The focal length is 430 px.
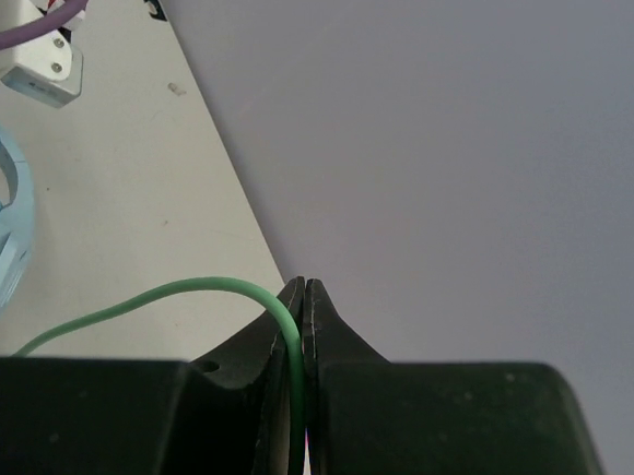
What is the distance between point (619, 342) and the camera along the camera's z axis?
45.4cm

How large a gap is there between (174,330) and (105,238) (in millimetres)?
149

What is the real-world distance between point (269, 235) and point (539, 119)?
1.487 feet

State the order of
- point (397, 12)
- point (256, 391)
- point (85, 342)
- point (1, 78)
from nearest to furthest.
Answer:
point (256, 391)
point (1, 78)
point (85, 342)
point (397, 12)

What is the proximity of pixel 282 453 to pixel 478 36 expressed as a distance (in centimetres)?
53.8

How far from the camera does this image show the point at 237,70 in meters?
0.734

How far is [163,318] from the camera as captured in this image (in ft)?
1.848

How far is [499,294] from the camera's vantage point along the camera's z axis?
52.6 cm

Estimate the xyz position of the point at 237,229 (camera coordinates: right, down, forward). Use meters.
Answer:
(-0.131, -0.012, 0.711)

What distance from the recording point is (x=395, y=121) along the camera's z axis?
1.879 ft

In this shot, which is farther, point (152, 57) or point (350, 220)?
point (152, 57)

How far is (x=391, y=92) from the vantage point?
0.569 m

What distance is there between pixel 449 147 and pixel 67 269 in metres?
0.487

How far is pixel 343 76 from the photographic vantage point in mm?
610

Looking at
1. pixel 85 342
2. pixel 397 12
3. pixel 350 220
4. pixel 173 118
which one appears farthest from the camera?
pixel 173 118

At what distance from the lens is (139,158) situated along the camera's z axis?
0.640 metres

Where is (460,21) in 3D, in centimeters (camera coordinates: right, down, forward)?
(17.0, -25.6, 50.2)

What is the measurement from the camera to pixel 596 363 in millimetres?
471

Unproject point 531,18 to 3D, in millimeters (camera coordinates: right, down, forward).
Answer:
(234, -239, 460)

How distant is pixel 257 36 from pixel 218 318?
0.452 metres

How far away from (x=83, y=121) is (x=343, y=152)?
1.214 ft

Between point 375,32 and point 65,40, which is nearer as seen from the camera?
point 65,40

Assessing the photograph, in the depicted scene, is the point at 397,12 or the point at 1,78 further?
the point at 397,12
